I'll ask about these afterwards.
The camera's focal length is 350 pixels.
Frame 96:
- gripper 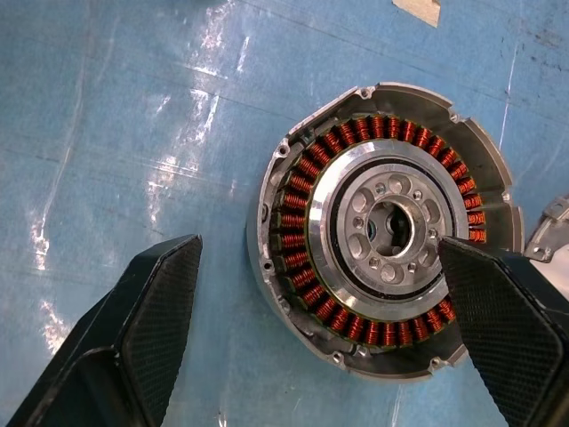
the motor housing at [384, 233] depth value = 12.6 centimetres.
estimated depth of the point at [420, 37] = 17.0 centimetres.
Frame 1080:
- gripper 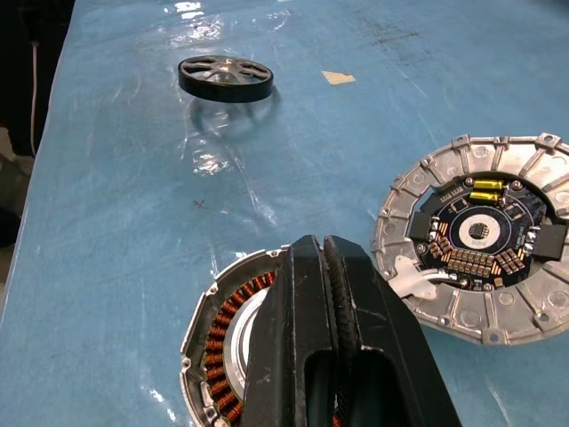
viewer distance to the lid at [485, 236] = 14.3 centimetres.
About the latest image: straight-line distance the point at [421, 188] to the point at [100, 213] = 22.7 centimetres.
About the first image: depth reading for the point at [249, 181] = 13.7 centimetres.
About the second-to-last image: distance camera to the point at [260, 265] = 11.0 centimetres.
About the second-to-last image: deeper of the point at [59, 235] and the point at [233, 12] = The point at [233, 12].
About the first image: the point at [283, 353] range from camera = 13.3 centimetres.
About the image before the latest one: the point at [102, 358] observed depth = 5.7 centimetres.
